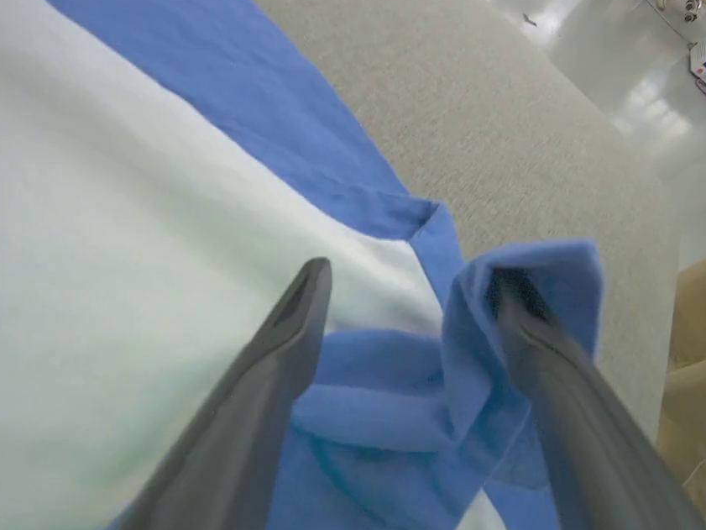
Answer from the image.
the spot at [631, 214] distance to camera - 257 millimetres.
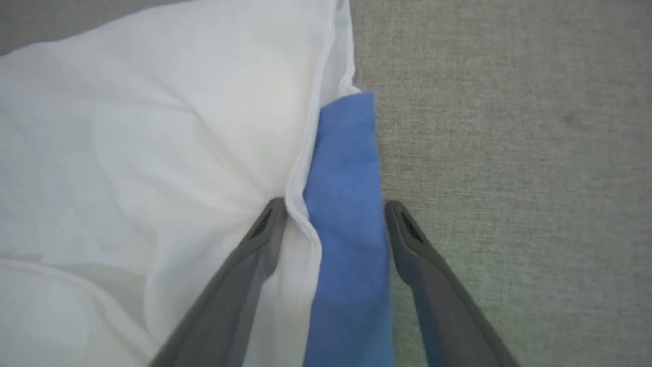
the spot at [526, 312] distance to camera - 89 millimetres.
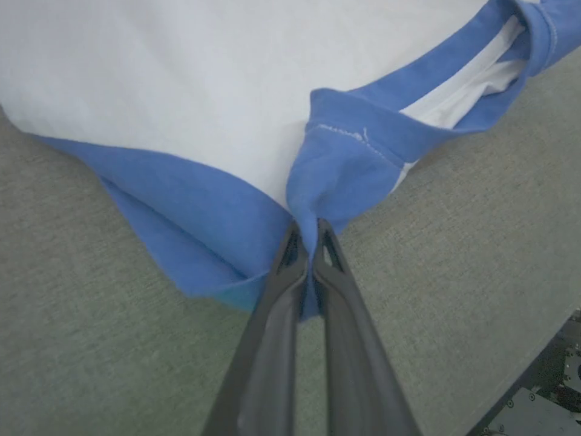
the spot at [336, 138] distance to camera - 116 millimetres.
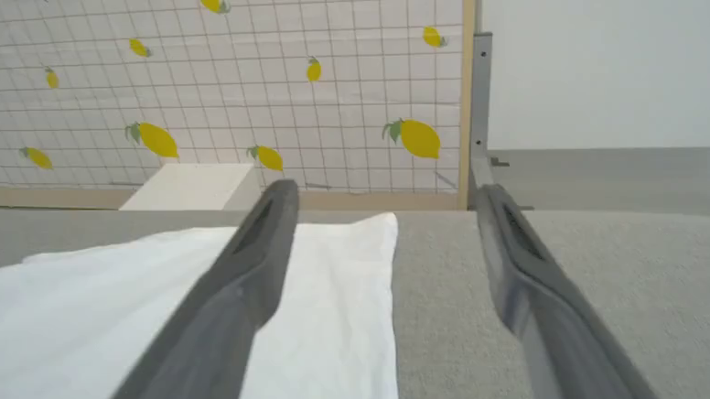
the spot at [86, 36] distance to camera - 901 millimetres.
